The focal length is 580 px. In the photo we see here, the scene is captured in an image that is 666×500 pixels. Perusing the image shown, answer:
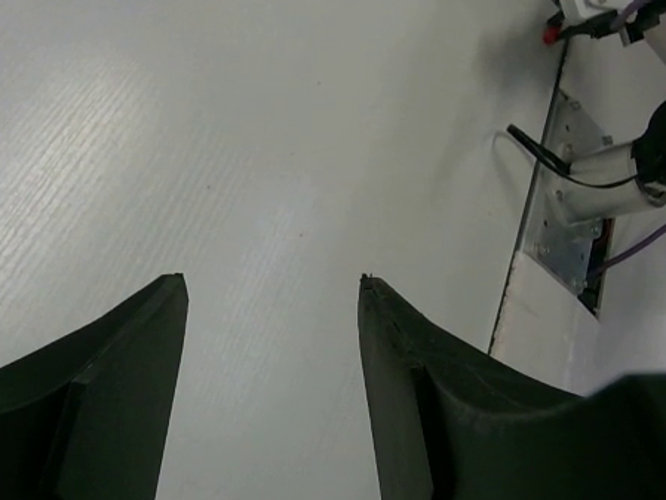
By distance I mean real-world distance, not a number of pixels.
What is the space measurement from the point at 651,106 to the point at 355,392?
57.4 centimetres

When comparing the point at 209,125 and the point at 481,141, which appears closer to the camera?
the point at 209,125

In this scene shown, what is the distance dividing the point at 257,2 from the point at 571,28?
27.7 centimetres

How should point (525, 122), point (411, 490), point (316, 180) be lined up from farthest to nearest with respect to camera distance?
point (525, 122) > point (316, 180) > point (411, 490)

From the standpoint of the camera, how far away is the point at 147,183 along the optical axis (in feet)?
1.11

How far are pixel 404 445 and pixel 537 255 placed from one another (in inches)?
19.06

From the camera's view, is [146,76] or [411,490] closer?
[411,490]

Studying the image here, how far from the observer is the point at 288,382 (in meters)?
0.38

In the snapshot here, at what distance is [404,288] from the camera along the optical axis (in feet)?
1.47

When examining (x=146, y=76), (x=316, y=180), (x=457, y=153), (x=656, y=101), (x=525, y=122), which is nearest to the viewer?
(x=146, y=76)

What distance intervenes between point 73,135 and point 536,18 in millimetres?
514

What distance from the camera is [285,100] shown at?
410 mm

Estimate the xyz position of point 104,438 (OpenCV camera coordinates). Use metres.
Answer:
(-0.036, 0.030, 0.091)

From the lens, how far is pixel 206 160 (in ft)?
1.20

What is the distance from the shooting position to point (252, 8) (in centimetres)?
40.6

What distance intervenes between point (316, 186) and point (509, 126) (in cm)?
24.0

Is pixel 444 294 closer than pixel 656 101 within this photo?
Yes

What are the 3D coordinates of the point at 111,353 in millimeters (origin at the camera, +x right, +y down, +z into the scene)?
(-36, 17, 94)

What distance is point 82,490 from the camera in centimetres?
8.2

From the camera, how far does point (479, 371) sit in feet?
0.28

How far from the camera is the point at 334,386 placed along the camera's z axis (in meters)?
0.40

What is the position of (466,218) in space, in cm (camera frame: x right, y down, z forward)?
(11.3, -2.7, 50.3)

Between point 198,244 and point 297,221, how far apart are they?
0.251 ft
